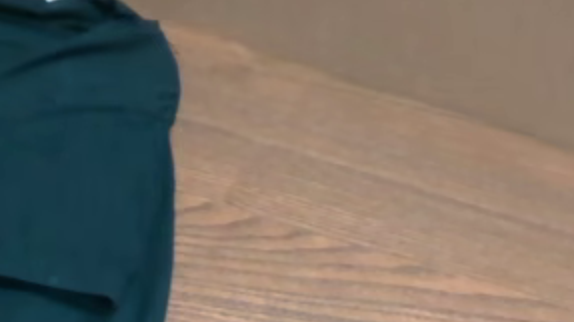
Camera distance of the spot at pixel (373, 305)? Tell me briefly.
About 36.6 cm.

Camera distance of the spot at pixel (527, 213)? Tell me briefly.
About 50.3 cm.

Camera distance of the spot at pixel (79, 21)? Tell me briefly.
About 51.3 cm.

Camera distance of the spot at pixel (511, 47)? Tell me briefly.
About 58.5 cm.

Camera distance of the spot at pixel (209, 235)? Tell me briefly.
About 37.6 cm.

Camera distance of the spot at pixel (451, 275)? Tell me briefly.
About 40.9 cm.

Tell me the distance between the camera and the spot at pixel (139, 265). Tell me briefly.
Close to 32.4 cm.

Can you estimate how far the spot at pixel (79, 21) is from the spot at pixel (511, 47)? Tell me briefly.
Around 37.6 cm.

